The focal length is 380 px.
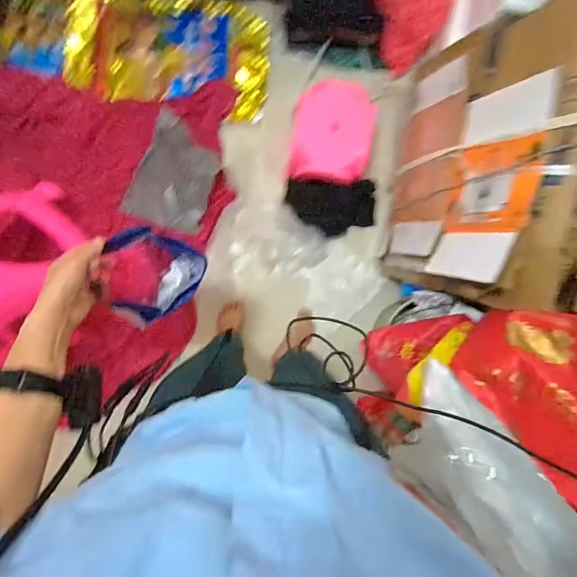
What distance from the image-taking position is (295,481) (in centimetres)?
21.7

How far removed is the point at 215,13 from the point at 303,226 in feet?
2.46

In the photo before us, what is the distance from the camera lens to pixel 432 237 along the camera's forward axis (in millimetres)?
922

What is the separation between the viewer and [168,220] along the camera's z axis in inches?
46.73

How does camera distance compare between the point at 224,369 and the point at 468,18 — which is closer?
the point at 224,369

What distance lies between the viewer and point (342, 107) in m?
1.16

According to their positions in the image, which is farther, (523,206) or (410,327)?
(410,327)

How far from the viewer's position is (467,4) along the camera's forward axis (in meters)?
1.01

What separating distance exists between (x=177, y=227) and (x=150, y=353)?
65.4 cm

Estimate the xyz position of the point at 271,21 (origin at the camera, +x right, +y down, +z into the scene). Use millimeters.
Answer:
(-59, -892, 1232)

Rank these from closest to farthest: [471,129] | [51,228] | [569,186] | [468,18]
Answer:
1. [569,186]
2. [471,129]
3. [468,18]
4. [51,228]

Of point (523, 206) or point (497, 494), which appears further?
point (523, 206)

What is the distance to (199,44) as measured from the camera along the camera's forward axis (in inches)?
47.61

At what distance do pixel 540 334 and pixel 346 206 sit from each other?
0.66 metres

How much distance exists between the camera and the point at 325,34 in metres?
1.23

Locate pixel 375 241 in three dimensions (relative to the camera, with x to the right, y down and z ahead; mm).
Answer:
(286, -156, 1251)

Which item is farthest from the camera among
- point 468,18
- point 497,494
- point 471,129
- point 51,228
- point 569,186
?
point 51,228

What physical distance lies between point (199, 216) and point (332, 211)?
0.43 m

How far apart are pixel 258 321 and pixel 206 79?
0.82 metres

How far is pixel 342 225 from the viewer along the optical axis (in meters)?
1.21

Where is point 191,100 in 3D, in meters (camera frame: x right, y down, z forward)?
(-0.313, -0.607, 1.187)

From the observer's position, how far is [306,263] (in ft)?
4.12

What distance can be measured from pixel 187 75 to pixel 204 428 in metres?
1.28
